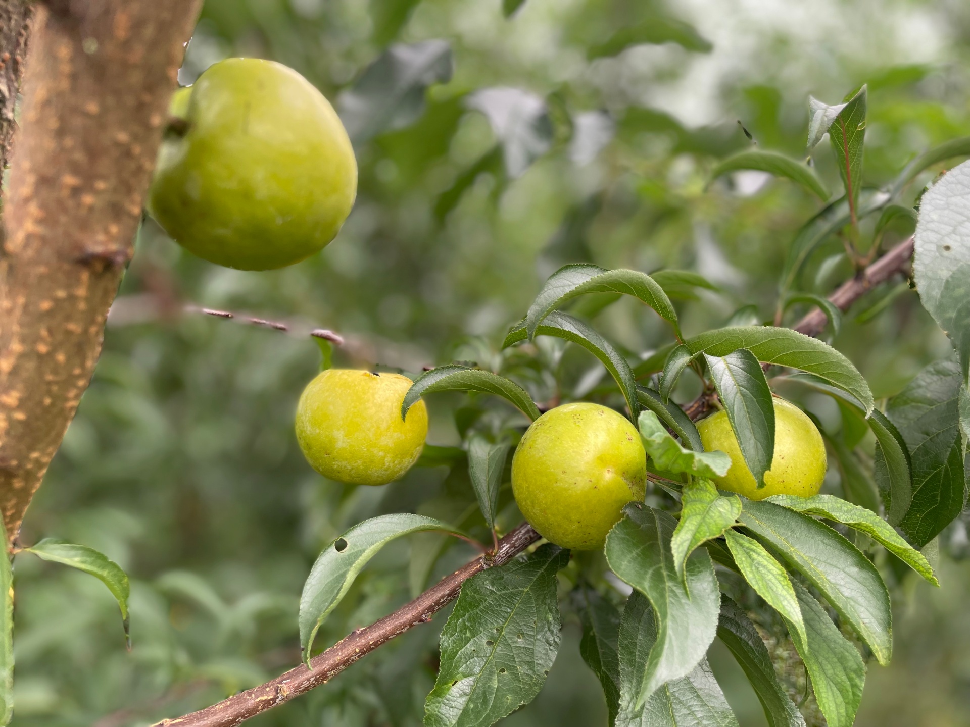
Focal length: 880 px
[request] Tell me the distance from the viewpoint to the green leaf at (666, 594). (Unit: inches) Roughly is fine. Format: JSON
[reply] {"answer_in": 9}
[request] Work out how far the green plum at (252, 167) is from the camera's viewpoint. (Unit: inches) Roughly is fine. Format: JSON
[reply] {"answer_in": 8}
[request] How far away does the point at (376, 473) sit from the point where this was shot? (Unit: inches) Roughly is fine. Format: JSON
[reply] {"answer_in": 12}
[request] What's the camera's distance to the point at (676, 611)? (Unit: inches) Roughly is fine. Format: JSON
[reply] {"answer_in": 9}
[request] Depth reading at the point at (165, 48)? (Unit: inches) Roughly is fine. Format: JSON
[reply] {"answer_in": 7}
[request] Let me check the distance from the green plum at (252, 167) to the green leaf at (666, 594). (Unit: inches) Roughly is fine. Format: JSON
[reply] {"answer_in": 6}
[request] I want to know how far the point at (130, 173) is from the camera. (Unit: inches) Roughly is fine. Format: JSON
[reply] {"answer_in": 8}
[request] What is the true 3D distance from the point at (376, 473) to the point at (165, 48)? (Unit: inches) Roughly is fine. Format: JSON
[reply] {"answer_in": 6}
